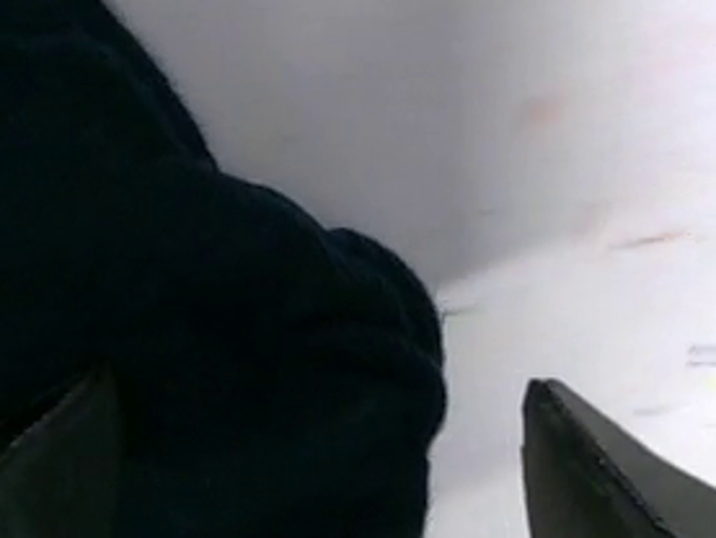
Is the point at (223,58) nearer than 7 cm to the camera or not? (yes/no) Answer: no
Is the point at (135,384) nearer than 40 cm to the camera or not? (yes/no) Answer: yes
Is the point at (518,316) nearer than 9 cm to the camera or not? (yes/no) Answer: no
Is the point at (458,518) nearer than 30 cm to the camera or not? (yes/no) Answer: yes
Is the point at (626,146) nearer than 30 cm to the camera or not? (yes/no) Answer: yes
Is the point at (637,153) nearer than 30 cm to the camera or not? (yes/no) Answer: yes
What distance is the point at (507,275) from the camera at? Answer: 18.0 cm
